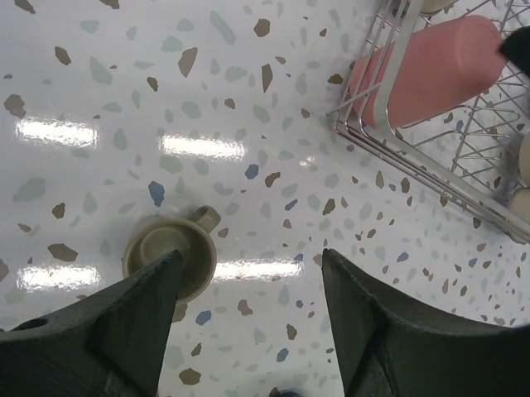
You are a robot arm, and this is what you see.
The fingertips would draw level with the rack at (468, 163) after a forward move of 24.2 cm.
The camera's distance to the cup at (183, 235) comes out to 27.7 cm.
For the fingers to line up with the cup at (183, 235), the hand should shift 6.6 cm to the left.
